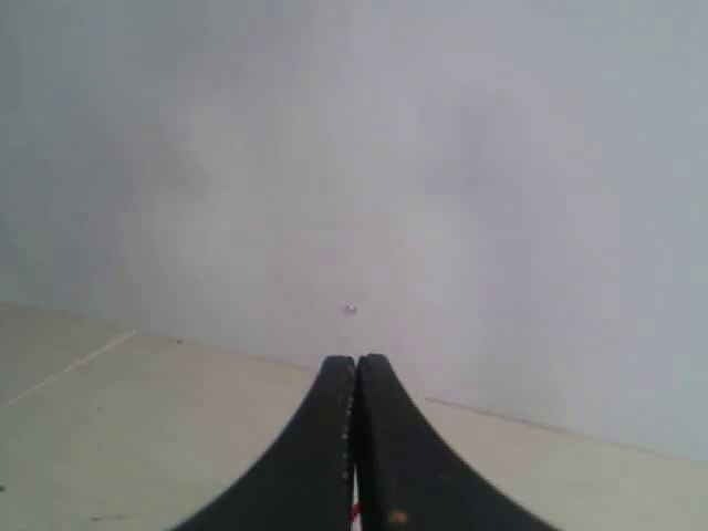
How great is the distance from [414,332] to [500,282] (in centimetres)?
15.6

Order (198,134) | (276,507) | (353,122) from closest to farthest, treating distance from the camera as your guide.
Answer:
(276,507)
(353,122)
(198,134)

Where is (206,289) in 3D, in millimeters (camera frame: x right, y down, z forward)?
(-249, 79, 936)

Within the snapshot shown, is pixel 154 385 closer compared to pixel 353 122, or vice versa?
pixel 353 122

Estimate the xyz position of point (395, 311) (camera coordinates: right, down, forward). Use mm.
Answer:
(62, 97, 775)

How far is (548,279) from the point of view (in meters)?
0.65

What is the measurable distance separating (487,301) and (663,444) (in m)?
0.26

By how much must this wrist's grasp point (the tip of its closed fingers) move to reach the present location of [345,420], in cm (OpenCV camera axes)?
(-0.3, -0.5, -3.1)

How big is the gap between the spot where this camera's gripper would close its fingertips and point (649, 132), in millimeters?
531

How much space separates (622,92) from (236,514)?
0.58 metres

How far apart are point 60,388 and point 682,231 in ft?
2.98

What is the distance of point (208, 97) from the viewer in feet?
2.56

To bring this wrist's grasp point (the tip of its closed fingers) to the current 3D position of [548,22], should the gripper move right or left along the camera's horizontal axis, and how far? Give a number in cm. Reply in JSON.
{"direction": "right", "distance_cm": 19.2}

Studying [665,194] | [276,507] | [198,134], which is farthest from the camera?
[198,134]

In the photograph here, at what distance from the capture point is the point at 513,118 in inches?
23.47

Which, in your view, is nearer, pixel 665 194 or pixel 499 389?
pixel 665 194

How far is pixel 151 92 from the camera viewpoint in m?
0.82

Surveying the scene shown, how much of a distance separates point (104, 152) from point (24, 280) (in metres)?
0.46

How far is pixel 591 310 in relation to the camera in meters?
0.64

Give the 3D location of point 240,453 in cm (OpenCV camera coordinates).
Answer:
(-14.4, 27.2, 71.1)

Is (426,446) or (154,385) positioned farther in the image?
(154,385)

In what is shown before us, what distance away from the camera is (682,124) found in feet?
1.72

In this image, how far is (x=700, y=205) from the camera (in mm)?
544

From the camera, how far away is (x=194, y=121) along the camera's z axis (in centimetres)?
81.0

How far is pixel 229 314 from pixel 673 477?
2.191 feet

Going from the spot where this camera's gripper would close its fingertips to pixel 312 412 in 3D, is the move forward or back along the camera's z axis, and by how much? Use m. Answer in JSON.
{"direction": "back", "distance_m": 0.030}

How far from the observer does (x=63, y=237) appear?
3.489 feet
